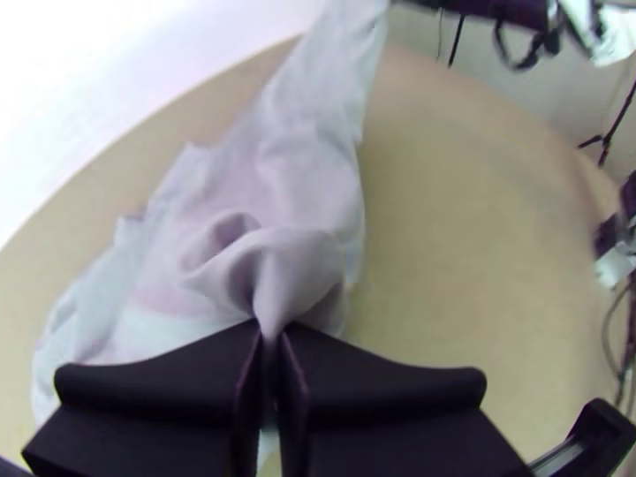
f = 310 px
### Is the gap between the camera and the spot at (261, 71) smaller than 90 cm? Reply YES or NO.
YES

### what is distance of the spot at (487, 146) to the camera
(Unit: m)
0.39 m

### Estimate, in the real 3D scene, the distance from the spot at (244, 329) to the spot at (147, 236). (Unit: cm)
24 cm

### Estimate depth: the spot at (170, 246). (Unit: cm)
26 cm

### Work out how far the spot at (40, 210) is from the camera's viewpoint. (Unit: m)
0.28 m

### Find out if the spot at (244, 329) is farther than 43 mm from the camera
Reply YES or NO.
YES

